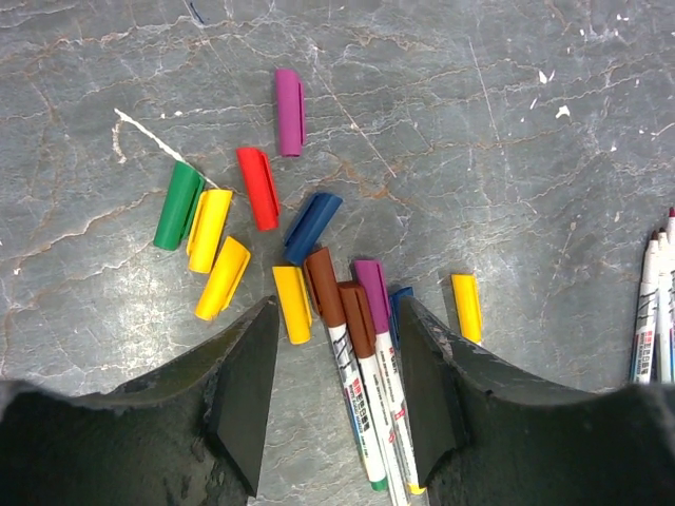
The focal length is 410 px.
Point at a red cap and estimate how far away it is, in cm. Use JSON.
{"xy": [254, 162], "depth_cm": 19.9}
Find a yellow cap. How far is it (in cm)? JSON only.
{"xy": [289, 279], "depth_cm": 20.8}
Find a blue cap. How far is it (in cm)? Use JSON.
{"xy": [320, 208], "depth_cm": 20.8}
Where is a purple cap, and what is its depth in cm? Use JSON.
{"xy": [369, 269], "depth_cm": 21.8}
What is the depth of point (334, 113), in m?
0.219
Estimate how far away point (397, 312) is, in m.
0.228
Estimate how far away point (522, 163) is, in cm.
25.1
